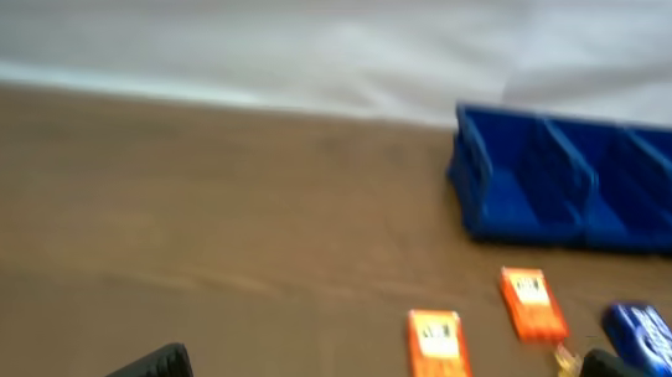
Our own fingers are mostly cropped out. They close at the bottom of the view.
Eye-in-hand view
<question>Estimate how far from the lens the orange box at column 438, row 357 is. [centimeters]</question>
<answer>27.1 cm</answer>
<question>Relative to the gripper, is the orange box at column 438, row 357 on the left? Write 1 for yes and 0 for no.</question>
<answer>0</answer>
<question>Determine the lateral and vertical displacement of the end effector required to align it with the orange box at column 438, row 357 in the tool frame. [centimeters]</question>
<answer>right: 3.3 cm, down: 12.7 cm</answer>
